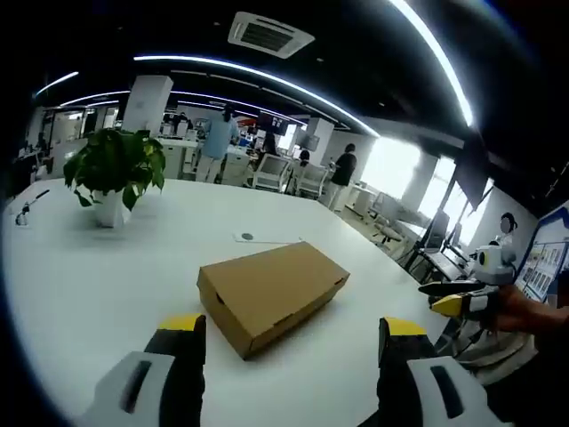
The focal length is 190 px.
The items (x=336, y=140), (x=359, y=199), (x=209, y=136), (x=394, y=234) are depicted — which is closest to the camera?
(x=209, y=136)

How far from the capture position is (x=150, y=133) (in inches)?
129.17

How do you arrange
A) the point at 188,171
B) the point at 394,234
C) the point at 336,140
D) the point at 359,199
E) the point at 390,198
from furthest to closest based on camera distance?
the point at 336,140
the point at 359,199
the point at 390,198
the point at 188,171
the point at 394,234

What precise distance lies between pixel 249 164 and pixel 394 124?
11.694ft

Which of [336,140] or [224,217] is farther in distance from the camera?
[336,140]

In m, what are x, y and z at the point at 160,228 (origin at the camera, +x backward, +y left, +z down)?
(-0.473, 0.408, -0.011)

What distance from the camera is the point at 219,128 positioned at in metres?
2.17

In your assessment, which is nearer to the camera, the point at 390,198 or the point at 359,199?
the point at 390,198

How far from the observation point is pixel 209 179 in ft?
8.50

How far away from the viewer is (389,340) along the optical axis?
7.5cm

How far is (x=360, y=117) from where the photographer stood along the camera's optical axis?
3.94 metres

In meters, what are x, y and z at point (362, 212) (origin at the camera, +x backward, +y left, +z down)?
(-4.297, -1.675, -0.471)

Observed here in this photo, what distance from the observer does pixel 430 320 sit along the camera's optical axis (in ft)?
1.54

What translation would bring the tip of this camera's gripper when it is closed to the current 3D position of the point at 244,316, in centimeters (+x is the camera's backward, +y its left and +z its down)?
(-11.3, 6.5, 6.8)

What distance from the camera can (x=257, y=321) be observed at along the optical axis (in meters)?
0.23

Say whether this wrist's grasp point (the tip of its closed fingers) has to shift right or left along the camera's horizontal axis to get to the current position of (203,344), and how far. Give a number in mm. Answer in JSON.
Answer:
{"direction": "left", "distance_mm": 47}

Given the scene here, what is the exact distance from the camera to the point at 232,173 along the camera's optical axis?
9.254 feet

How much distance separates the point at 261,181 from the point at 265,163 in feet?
0.93

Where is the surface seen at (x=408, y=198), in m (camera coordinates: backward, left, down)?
(-3.773, -2.729, -0.776)

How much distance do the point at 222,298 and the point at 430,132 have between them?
4.58 metres

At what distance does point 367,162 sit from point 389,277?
4802mm

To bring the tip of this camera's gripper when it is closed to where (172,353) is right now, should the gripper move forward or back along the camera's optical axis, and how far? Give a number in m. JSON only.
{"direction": "back", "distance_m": 0.063}

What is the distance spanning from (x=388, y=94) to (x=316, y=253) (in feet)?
12.60

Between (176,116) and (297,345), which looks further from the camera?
(176,116)

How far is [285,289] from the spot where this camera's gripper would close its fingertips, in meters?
0.20

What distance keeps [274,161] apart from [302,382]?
2590mm

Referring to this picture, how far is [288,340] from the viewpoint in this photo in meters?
0.32
